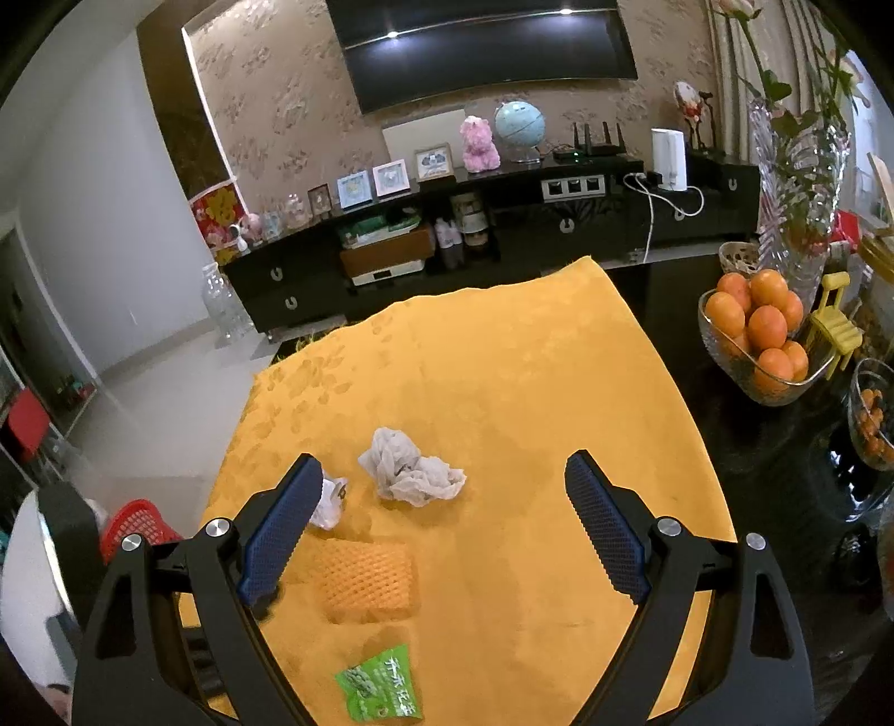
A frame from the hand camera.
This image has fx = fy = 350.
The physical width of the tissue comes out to 45 mm.
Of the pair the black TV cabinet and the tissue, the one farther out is the black TV cabinet.
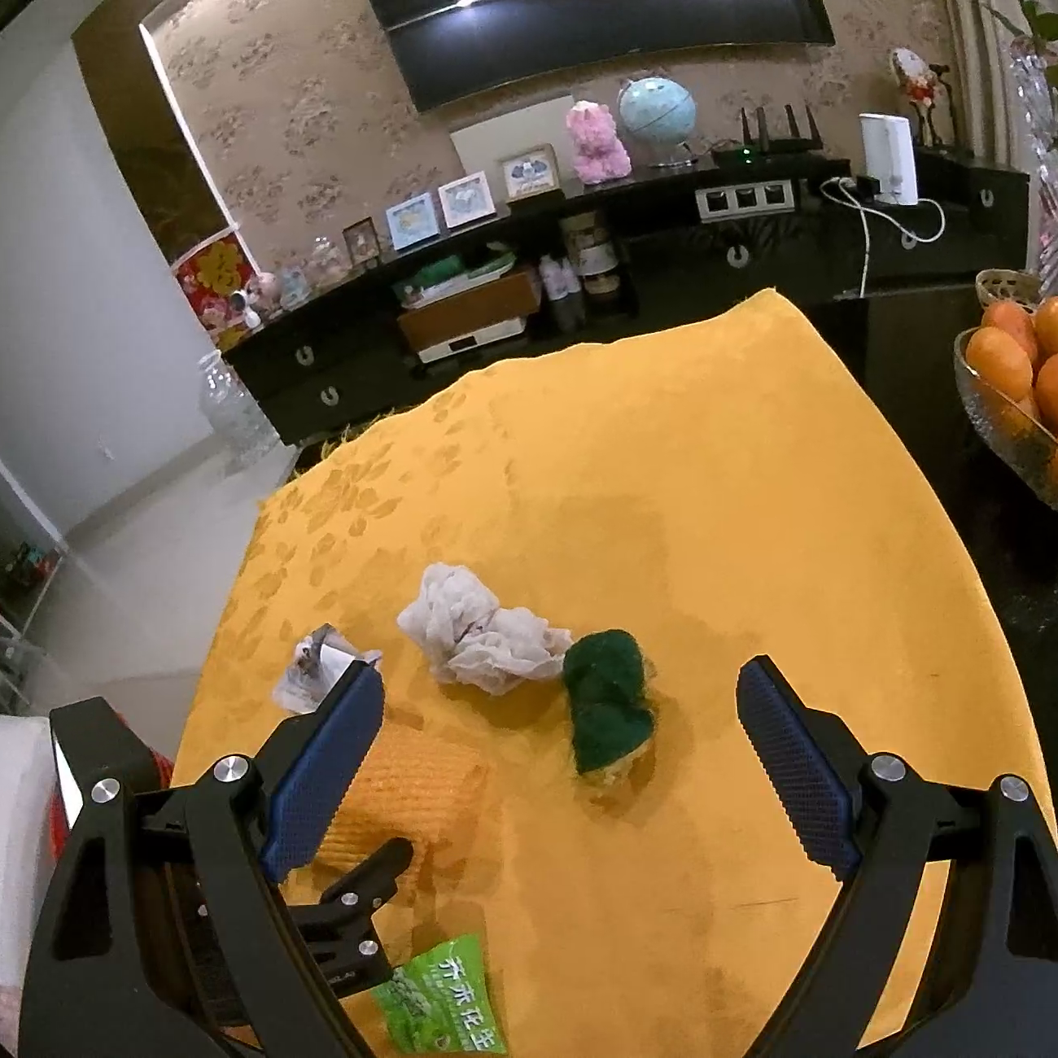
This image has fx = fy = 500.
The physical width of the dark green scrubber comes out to 33 mm.
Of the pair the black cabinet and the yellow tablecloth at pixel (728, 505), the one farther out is the black cabinet.
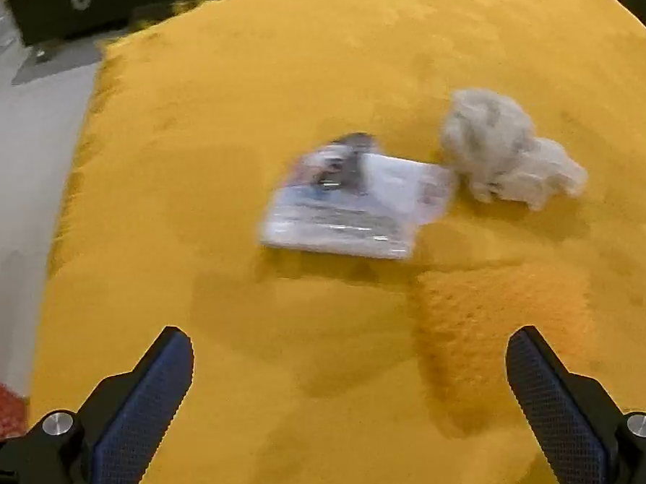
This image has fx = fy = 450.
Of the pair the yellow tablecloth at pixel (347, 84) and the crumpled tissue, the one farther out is the yellow tablecloth.
